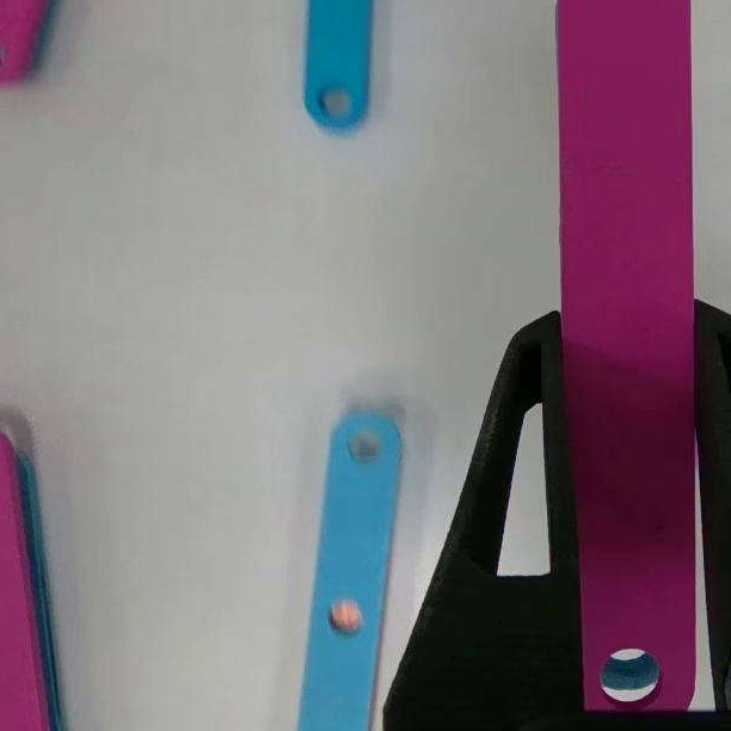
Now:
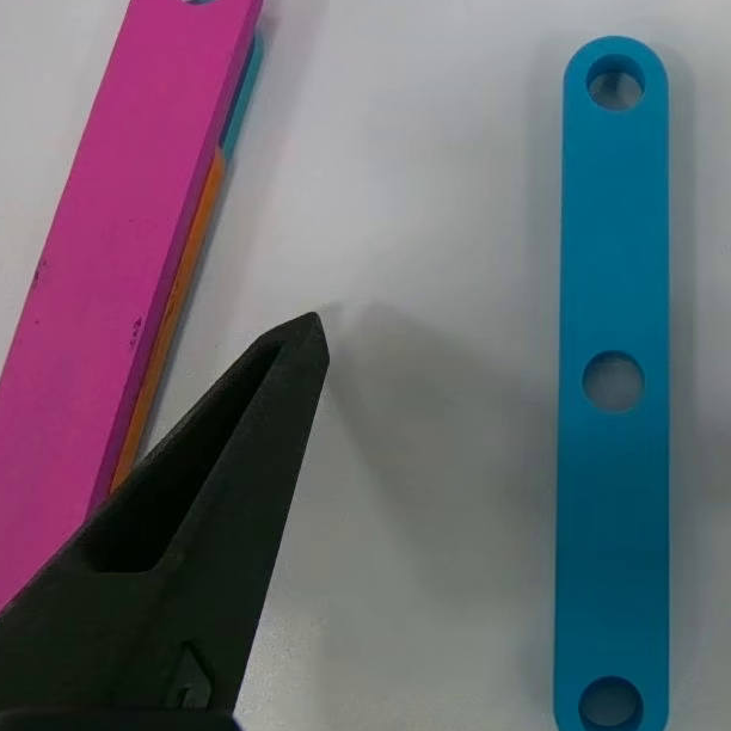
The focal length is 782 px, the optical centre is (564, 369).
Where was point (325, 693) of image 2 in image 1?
[179, 114]
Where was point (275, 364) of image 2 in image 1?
on the gripper
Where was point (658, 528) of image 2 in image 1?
[362, 19]
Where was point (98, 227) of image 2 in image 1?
out of view
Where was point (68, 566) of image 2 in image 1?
on the gripper
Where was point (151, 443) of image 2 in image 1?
out of view
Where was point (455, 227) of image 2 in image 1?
out of view
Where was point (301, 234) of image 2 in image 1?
out of view
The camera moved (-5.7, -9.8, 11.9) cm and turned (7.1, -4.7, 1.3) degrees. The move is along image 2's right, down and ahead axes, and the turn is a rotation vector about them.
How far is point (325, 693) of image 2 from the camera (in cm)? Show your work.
In image 1: (179, 114)
Lens distortion: small
With the camera's turn undone = (179, 114) rotated by (-7.1, 4.7, -1.3) degrees = (262, 232)
Disparity in y = 232 - 693 = -461 px
Pixels from centre = 232 - 369 = -137 px
Depth = (focal length * move down - pixels from centre * move ahead) / disparity = (782 * (-9.8) - (-137) * 11.9) / (-461) = (-7663.6 - (-1630.3)) / (-461) = -6033.3 / (-461) = 13.1 cm
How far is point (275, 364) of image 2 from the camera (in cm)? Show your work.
In image 1: it moves with the camera, so can't triangulate
Depth by eye ≈ 10.9 cm
